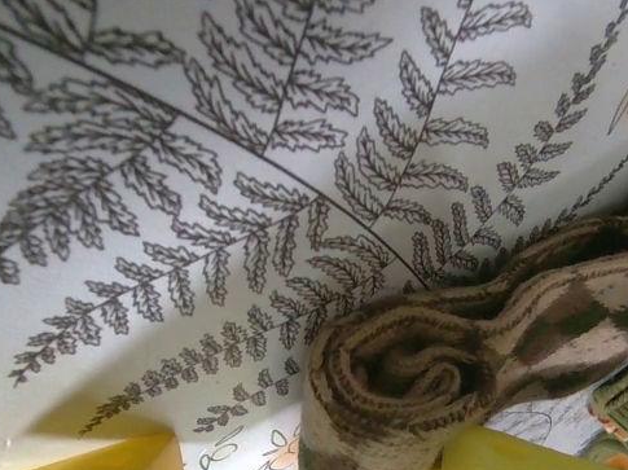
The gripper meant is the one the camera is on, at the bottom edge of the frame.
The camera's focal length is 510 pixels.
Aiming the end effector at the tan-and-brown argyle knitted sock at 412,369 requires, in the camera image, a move up.
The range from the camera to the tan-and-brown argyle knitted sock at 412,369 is 88 mm.
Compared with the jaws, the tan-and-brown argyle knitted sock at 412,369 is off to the right.
